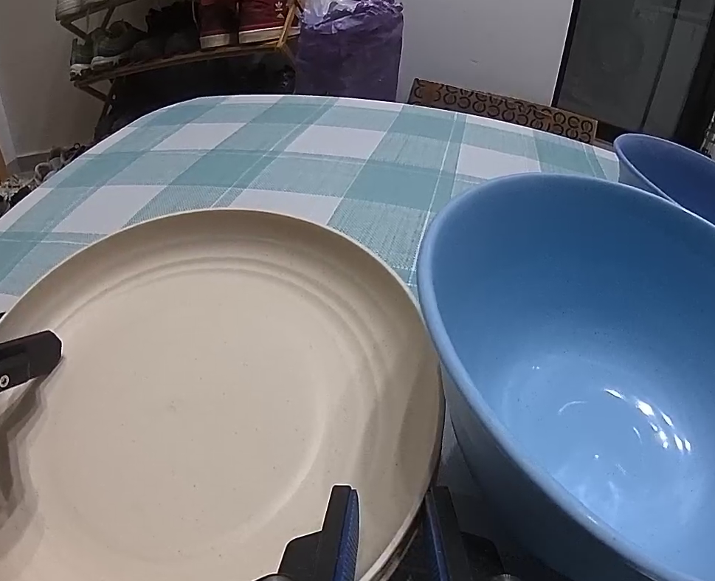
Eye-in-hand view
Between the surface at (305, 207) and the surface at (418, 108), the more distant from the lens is the surface at (418, 108).
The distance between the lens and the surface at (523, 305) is 0.178 m.
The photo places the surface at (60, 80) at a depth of 1.356 m.
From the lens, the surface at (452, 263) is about 0.136 m away.
